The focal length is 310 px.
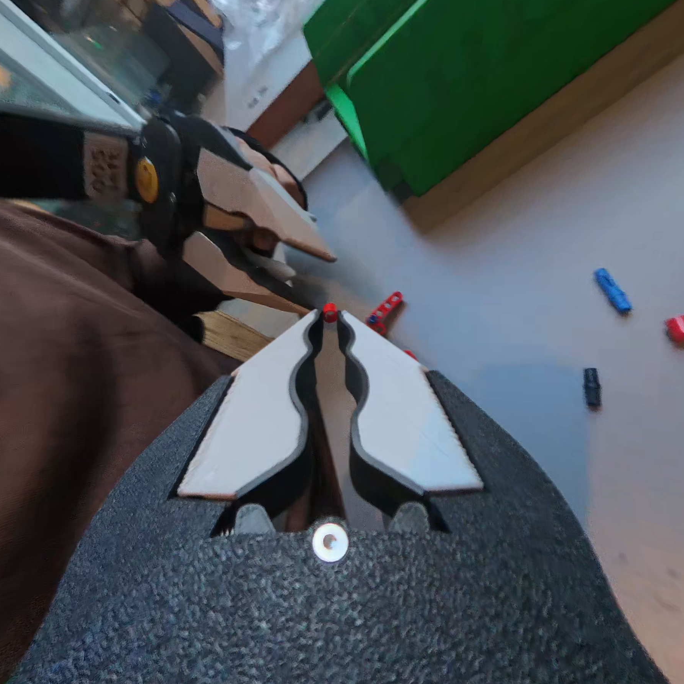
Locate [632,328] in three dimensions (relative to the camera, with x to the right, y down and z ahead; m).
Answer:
(0.125, -0.006, 0.136)

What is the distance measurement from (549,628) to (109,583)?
0.067m

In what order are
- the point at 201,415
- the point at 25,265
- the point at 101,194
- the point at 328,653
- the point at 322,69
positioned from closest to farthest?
1. the point at 328,653
2. the point at 201,415
3. the point at 101,194
4. the point at 25,265
5. the point at 322,69

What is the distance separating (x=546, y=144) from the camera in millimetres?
202

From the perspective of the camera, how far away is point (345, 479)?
7.28 inches

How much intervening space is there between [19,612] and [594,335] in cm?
30.0

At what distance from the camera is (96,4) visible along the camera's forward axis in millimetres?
4141

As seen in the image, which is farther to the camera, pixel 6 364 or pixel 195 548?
pixel 6 364

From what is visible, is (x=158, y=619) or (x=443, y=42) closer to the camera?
(x=158, y=619)

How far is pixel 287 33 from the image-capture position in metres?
0.443

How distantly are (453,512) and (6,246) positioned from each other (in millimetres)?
349

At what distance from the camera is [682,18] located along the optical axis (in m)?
0.184

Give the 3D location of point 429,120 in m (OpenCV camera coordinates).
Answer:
(0.057, -0.144, 0.204)

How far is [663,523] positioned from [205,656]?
0.147 meters

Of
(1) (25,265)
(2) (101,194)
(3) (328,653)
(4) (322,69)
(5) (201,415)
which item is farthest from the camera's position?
(4) (322,69)

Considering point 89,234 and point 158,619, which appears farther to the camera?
point 89,234

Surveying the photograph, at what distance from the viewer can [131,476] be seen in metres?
0.064

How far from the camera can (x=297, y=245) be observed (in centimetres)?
15.4

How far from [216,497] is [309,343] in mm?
60

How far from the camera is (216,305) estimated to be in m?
0.420

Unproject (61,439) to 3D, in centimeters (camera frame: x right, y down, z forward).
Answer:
(-16.8, 5.8, 17.8)

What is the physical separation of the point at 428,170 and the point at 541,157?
7.1 centimetres

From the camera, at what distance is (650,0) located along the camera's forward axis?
18.5 cm
